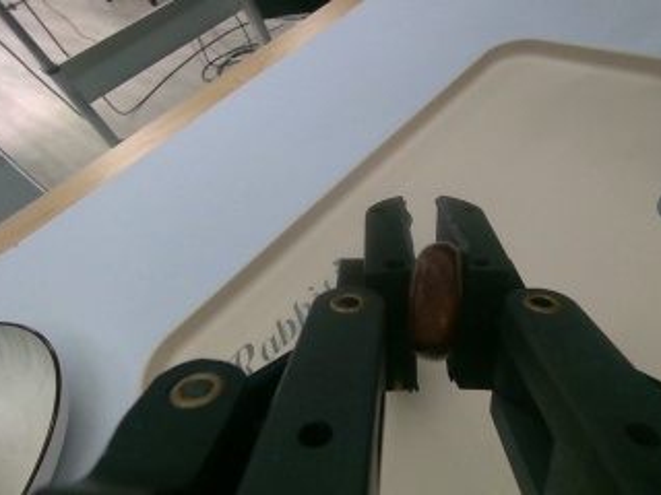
How long is the small brown wooden spoon located at (434, 293) from one end to the other? I need it in centimeters. Answer in JSON. Answer: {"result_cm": 2.2}
Checking: how far is the small brown wooden spoon located at (434, 293) from my camera right now? I need it in centimeters. Answer in JSON. Answer: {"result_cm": 8.5}
